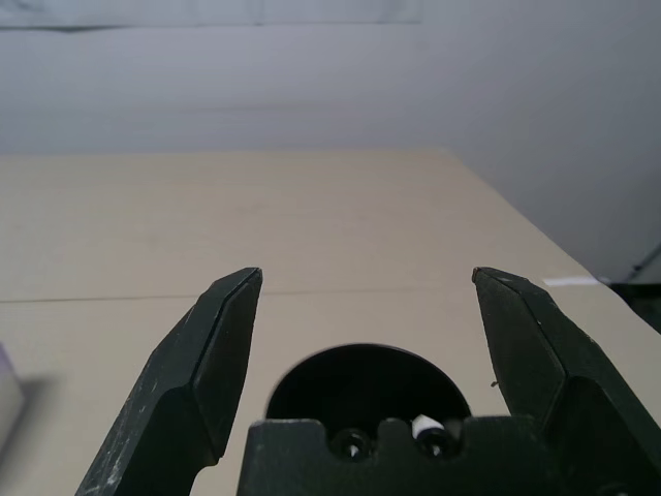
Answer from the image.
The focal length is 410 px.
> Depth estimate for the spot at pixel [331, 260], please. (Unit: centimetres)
Around 51.8cm
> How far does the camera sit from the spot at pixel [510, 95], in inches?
Around 42.6in
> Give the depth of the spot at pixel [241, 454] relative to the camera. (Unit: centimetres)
Around 28.0cm
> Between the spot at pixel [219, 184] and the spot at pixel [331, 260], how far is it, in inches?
Around 14.5in
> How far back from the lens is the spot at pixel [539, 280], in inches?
Around 18.7in
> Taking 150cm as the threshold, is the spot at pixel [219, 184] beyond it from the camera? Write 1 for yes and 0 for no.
0
